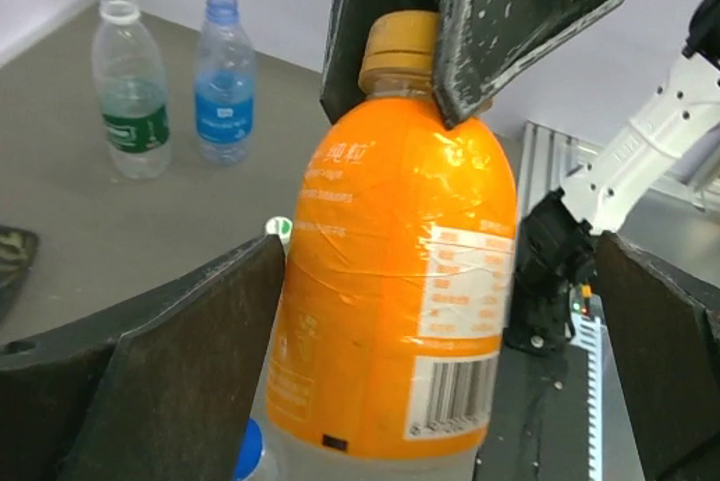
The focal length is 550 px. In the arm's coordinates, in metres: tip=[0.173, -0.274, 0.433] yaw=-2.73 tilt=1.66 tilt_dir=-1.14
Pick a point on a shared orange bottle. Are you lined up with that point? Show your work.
Shared orange bottle: at (385, 364)
Spot straight below the gripper: (436, 248)
Gap right in the image ≈ -0.011 m
Gap up in the image ≈ -0.033 m
Image right, in the arm's axes = (cos(yaw), sin(yaw)) = (cos(-2.73), sin(-2.73)) = (-0.916, -0.400)
Image up, in the arm's axes = (-sin(yaw), cos(yaw)) = (0.400, -0.916)
Move = gap right × image right + gap up × image up = -0.011 × (-0.916, -0.400) + (-0.033) × (0.400, -0.916) = (-0.003, 0.035) m
New position = tip + move = (0.173, -0.274) + (-0.003, 0.035) = (0.170, -0.239) m
Distance to move = √((-0.003)² + 0.035²) = 0.035 m
Lined up (within 0.02 m)? 0.035 ≥ 0.02, so no
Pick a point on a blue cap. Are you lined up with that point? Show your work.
Blue cap: at (254, 449)
Spot straight below the gripper: (436, 248)
Gap right in the image ≈ -0.052 m
Gap up in the image ≈ 0.004 m
Image right, in the arm's axes = (cos(yaw), sin(yaw)) = (cos(-2.73), sin(-2.73)) = (-0.916, -0.400)
Image up, in the arm's axes = (-sin(yaw), cos(yaw)) = (0.400, -0.916)
Move = gap right × image right + gap up × image up = -0.052 × (-0.916, -0.400) + 0.004 × (0.400, -0.916) = (0.049, 0.017) m
New position = tip + move = (0.173, -0.274) + (0.049, 0.017) = (0.222, -0.257) m
Distance to move = √(0.049² + 0.017²) = 0.052 m
Lined up (within 0.02 m)? 0.052 ≥ 0.02, so no
